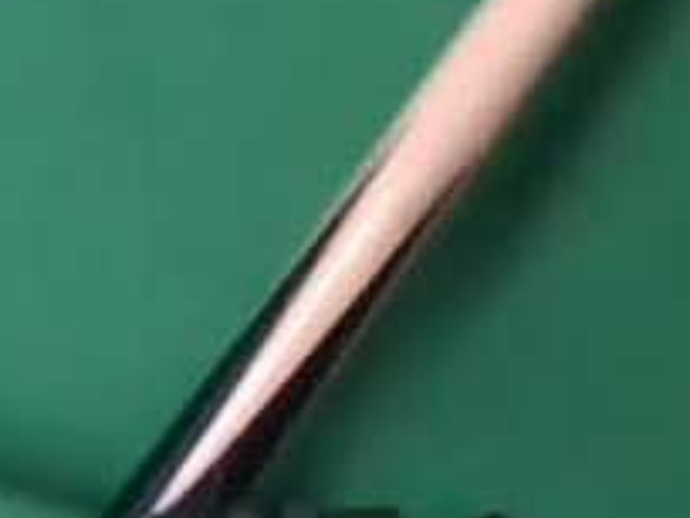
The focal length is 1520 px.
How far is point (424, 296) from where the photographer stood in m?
0.301

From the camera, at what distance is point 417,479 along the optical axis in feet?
1.006

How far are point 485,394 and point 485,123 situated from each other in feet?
0.209

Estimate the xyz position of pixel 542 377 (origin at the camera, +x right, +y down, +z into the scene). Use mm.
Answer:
(39, 23, 304)

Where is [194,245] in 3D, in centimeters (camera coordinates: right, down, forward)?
(-2.9, -0.3, 29.7)

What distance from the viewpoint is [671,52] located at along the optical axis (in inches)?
11.56

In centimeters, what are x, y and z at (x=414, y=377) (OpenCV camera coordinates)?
(1.4, 2.3, 30.3)

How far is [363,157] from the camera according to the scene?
29.5 cm

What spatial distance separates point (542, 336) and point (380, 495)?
0.045 meters

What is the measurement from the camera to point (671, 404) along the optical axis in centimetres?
30.6

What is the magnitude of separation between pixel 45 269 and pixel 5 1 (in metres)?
0.052

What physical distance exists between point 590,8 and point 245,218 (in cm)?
7.8

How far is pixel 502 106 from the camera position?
0.265m

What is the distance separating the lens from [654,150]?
0.975 feet

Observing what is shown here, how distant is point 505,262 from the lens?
0.984ft

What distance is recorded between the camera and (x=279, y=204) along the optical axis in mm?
296

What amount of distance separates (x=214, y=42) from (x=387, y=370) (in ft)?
0.238

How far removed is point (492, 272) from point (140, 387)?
2.85 inches
